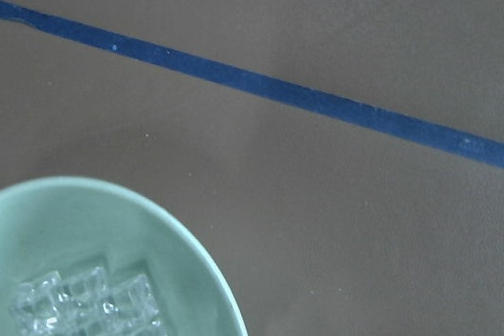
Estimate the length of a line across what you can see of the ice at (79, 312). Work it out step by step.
Actual span ≈ 6.5 cm
Endpoints: (12, 312), (160, 312)
Span in pixels = 160 - 12 = 148 px
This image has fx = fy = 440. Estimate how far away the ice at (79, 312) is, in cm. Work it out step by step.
Distance = focal length × actual span / span in pixels = 440 × 6.5 / 148 = 19.3 cm
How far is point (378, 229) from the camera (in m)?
0.187
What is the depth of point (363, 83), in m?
0.197
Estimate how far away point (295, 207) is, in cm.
19.5
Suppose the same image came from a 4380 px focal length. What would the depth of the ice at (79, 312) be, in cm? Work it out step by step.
Distance = focal length × actual span / span in pixels = 4380 × 6.5 / 148 = 192.4 cm
